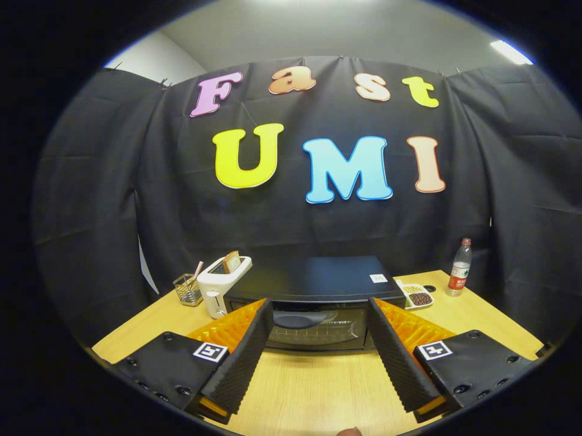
pixel of the black toaster oven:
(317, 284)
the small white dish range from camera (centimeters):
44.6
the white pop-up toaster depth (centimeters):
42.3
farther from viewpoint the spot at pixel (193, 247) vs the spot at pixel (433, 209):
spot at pixel (193, 247)
